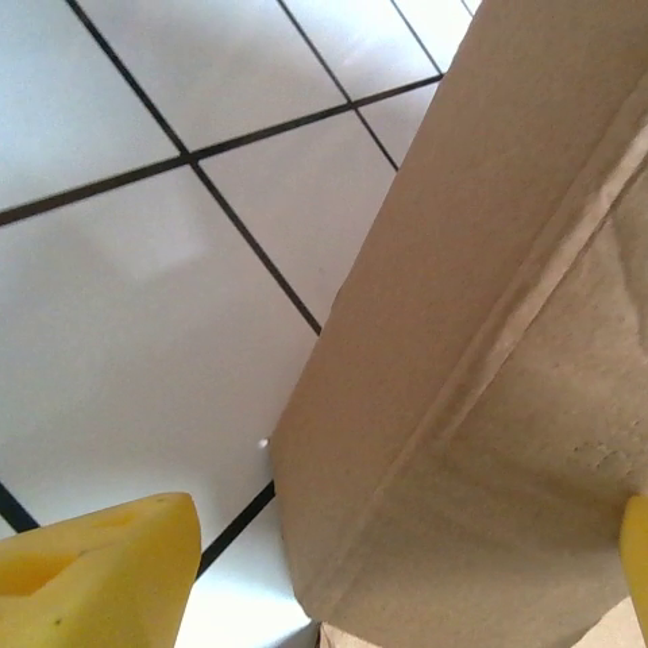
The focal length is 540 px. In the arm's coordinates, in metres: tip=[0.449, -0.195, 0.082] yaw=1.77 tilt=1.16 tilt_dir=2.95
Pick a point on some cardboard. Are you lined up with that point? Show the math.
Cardboard: at (583, 317)
Where the gripper would land if it went straight down: (397, 524)
Error right in the image ≈ -0.005 m, ignoring height (the point only appears right of the landing spot because of the viewpoint)
Error up in the image ≈ 0.019 m
Image right, in the arm's axes = (cos(yaw), sin(yaw)) = (cos(1.77), sin(1.77)) = (-0.198, 0.980)
Image up, in the arm's axes = (-sin(yaw), cos(yaw)) = (-0.980, -0.198)
Move = error right · image right + error up · image up = -0.005 · (-0.198, 0.980) + 0.019 · (-0.980, -0.198) = (-0.018, -0.009) m
Target = tip + move = (0.449, -0.195) + (-0.018, -0.009) = (0.431, -0.204) m
Length of the move = √((-0.018)² + (-0.009)²) = 0.02012 m
Lined up (within 0.02 m)? 0.02012 ≥ 0.02, so no
